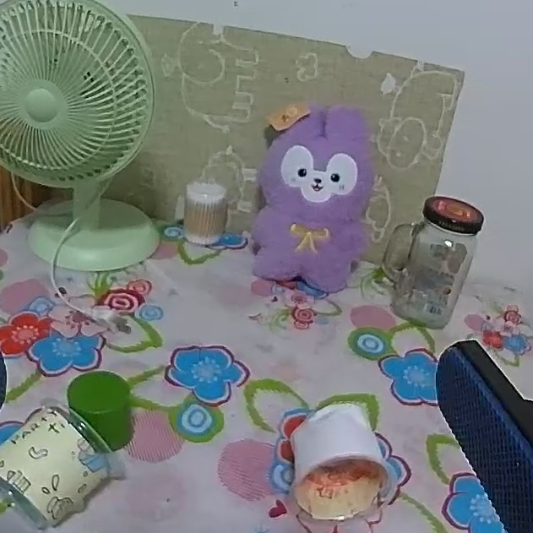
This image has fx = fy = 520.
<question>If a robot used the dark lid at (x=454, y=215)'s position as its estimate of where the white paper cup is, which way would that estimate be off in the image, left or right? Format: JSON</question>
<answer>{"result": "right"}</answer>
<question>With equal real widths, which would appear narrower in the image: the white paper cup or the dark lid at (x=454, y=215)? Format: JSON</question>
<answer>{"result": "the dark lid"}</answer>
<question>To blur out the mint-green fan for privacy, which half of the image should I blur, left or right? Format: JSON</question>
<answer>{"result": "left"}</answer>
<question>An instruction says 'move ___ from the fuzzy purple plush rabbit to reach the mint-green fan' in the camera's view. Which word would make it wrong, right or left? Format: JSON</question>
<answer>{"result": "right"}</answer>
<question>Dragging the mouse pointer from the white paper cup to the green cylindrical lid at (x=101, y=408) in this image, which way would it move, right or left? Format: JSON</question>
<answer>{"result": "left"}</answer>
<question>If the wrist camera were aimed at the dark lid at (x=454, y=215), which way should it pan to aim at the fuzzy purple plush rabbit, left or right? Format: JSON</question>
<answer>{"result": "left"}</answer>
